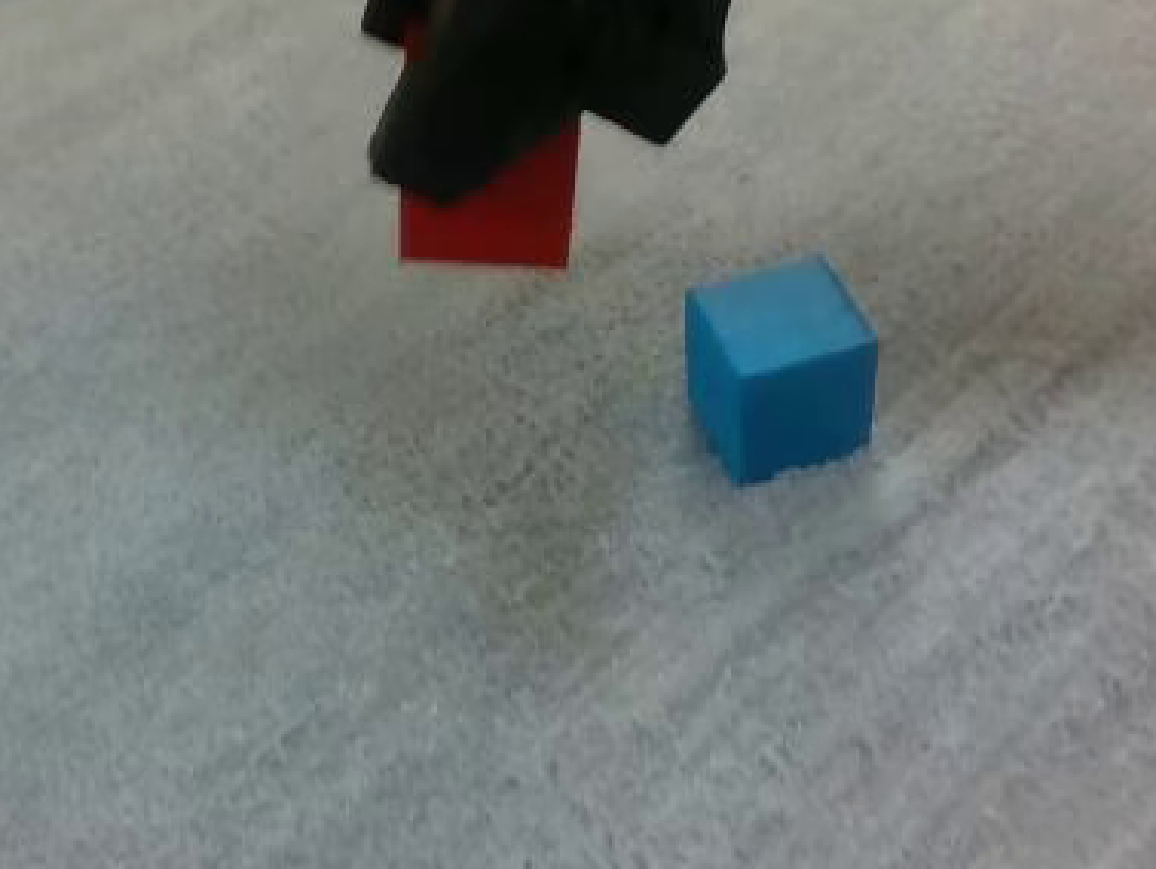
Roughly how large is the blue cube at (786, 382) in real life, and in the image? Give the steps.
Physical span ≈ 4.9 cm
Endpoints: (759, 271), (808, 467)
Span in the image = √((808 − 759)² + (467 − 271)²) = 202 px
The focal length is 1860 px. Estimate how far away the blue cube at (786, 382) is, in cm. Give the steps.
Depth = focal length × physical span / span in the image = 1860 × 4.9 / 202 = 45.1 cm
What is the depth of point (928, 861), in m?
0.385
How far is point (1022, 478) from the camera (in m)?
0.449
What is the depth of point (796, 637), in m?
0.425
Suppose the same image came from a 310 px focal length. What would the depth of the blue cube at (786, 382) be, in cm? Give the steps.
Depth = focal length × physical span / span in the image = 310 × 4.9 / 202 = 7.5 cm
